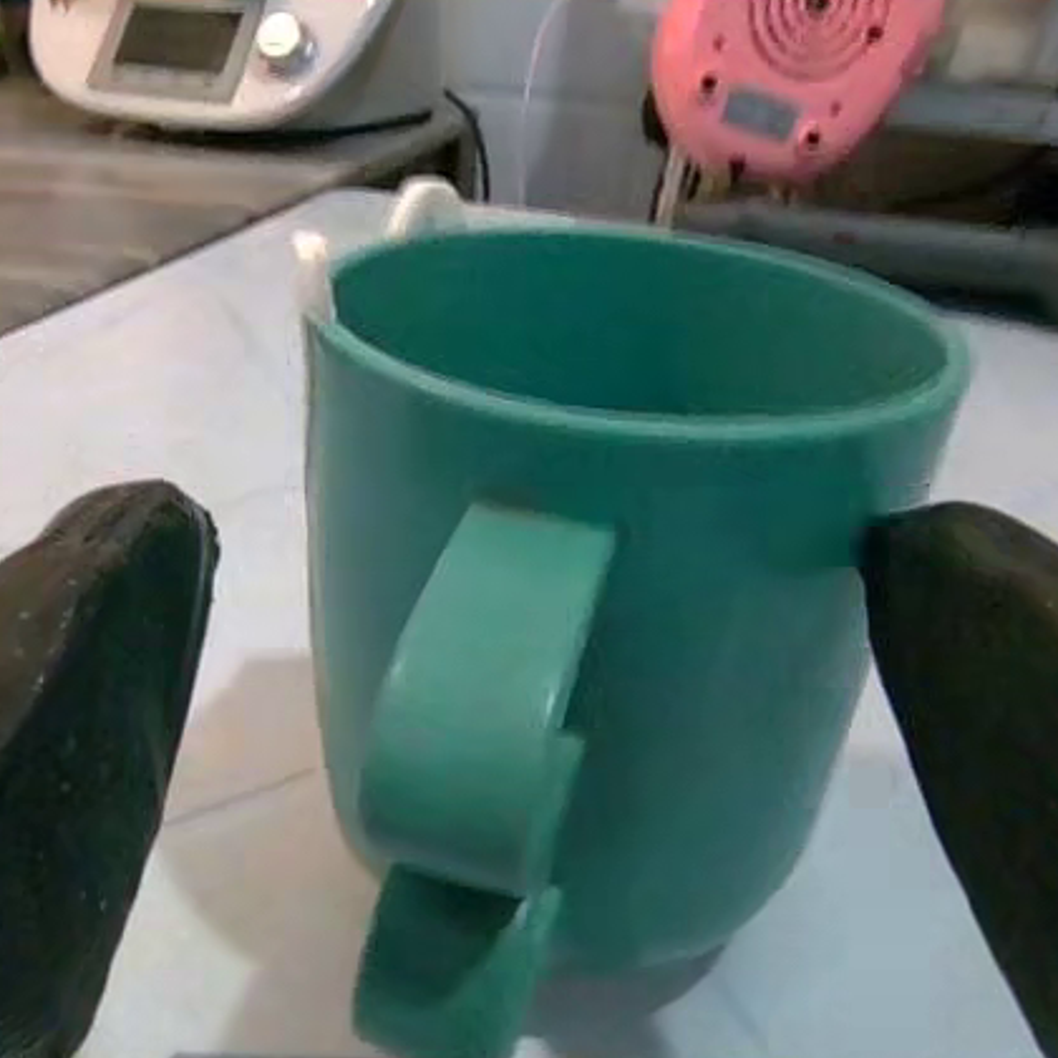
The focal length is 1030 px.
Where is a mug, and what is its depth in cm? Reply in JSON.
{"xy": [605, 452], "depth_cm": 9.0}
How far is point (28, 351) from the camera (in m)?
0.366
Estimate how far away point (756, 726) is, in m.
0.112
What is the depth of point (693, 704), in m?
0.106
